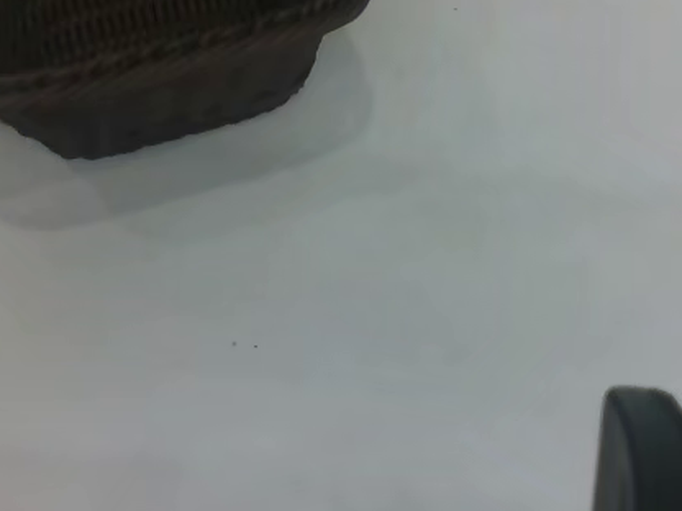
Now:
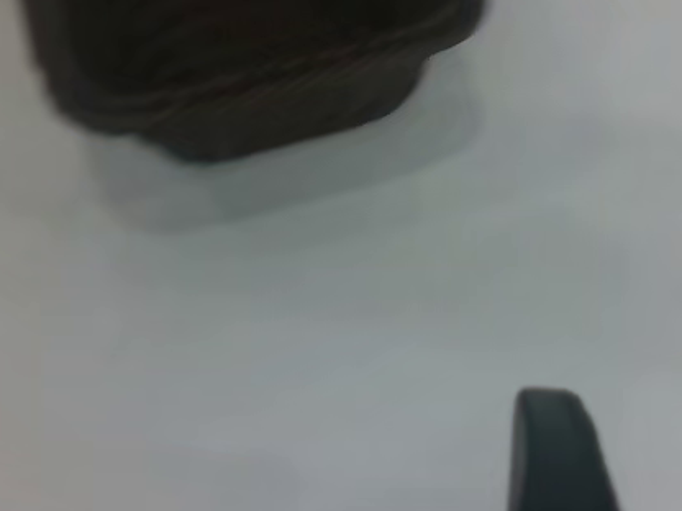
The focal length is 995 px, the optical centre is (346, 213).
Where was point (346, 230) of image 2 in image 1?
[239, 222]
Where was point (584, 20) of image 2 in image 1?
[472, 15]
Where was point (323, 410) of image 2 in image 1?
[217, 404]
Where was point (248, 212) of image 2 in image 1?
[137, 205]
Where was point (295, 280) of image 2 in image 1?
[187, 274]
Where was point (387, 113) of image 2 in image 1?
[280, 106]
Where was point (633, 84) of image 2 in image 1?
[521, 76]
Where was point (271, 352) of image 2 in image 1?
[162, 347]
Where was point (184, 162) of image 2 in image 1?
[68, 156]
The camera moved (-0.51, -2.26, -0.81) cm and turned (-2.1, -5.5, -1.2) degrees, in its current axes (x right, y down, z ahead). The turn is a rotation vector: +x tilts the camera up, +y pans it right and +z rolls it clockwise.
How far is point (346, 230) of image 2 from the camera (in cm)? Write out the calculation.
Match in image 1: (239, 222)
Lens distortion: small
Corrected for the turn = (239, 222) rotated by (2.1, 5.5, 1.2) degrees = (335, 184)
Parallax in y = 184 - 230 = -46 px
Pixels from centre = 184 - 213 = -29 px
Depth = (focal length * move down - pixels from centre * move ahead) / parallax = (995 * (-2.26) - (-29) * (-0.81)) / (-46) = (-2248.7 - 23.49) / (-46) = -2272.19 / (-46) = 49.4 cm
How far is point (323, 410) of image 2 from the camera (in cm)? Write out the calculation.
Match in image 1: (217, 404)
Lens distortion: small
Corrected for the turn = (217, 404) rotated by (2.1, 5.5, 1.2) degrees = (310, 363)
Parallax in y = 363 - 410 = -47 px
Pixels from centre = 363 - 213 = 150 px
Depth = (focal length * move down - pixels from centre * move ahead) / parallax = (995 * (-2.26) - 150 * (-0.81)) / (-47) = (-2248.7 - (-121.5)) / (-47) = -2127.2 / (-47) = 45.3 cm
